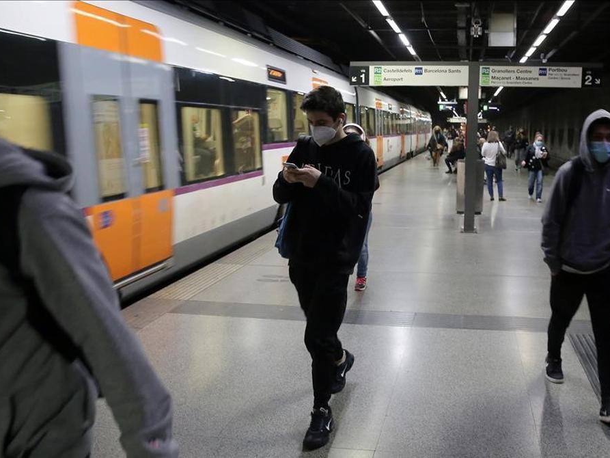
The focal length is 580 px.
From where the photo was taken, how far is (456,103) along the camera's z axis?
4068cm

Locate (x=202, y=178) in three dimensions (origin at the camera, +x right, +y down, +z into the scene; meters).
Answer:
(-1.17, -0.58, 6.64)

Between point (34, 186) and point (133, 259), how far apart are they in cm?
424

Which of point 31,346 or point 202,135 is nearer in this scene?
point 31,346

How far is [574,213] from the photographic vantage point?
10.8 feet

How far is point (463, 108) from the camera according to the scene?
37.3 meters

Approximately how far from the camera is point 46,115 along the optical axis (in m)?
4.19

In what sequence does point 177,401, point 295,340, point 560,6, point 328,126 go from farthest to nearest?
point 560,6 > point 295,340 > point 177,401 > point 328,126

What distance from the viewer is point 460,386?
12.4 ft

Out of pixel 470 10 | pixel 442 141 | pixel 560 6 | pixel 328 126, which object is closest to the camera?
pixel 328 126

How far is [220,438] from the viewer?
10.6ft

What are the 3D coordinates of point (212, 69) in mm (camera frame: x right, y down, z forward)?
(-1087, -1868, 6819)

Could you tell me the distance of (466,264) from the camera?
7160 millimetres

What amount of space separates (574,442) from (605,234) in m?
1.15

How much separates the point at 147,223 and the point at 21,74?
1839mm

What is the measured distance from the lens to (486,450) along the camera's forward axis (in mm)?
3032

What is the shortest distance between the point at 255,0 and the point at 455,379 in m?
13.3

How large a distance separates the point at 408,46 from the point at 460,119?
17115 mm

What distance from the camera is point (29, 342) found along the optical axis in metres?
1.17

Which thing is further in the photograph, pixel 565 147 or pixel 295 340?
pixel 565 147

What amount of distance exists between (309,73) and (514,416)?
28.4 ft

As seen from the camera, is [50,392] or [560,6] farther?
[560,6]

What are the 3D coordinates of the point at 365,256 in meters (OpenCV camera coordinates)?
(0.64, 0.29, 6.06)
